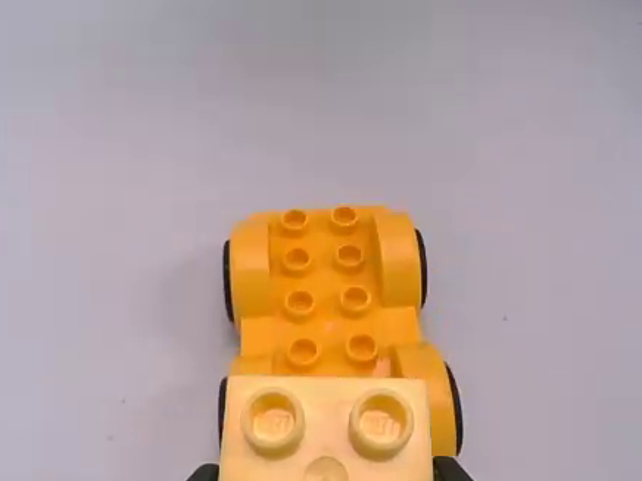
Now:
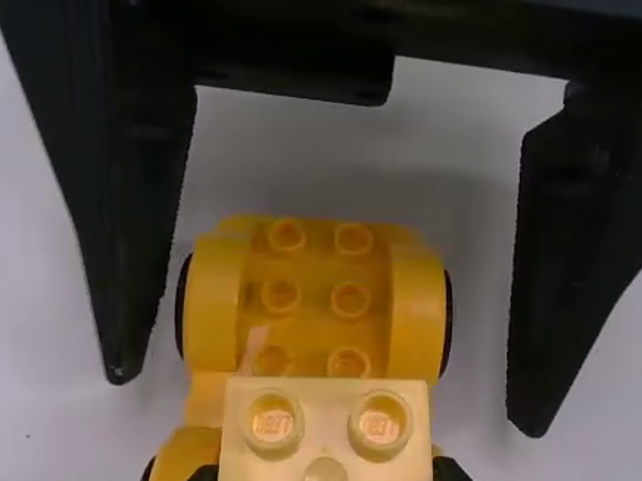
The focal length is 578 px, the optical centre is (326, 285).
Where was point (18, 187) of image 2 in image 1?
[71, 230]
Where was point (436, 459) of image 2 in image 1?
on the gripper
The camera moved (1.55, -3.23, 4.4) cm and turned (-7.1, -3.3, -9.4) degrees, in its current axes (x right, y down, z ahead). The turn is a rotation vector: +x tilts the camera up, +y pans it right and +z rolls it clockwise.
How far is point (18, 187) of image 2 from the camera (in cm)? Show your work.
Same point in image 1: (71, 230)
Lens distortion: small
Corrected for the turn = (71, 230) rotated by (7.1, 3.3, 9.4) degrees = (122, 120)
Parallax in x = 122 - 18 = 104 px
Pixels from centre = 122 - 326 = -204 px
Depth = (focal length * move right - pixels from centre * move ahead) / parallax = (578 * 1.55 - (-204) * 4.4) / 104 = (895.9 - (-897.6)) / 104 = 1793.5 / 104 = 17.2 cm
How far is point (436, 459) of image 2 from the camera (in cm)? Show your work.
Same point in image 1: it moves with the camera, so can't triangulate
Depth by eye ≈ 9.0 cm
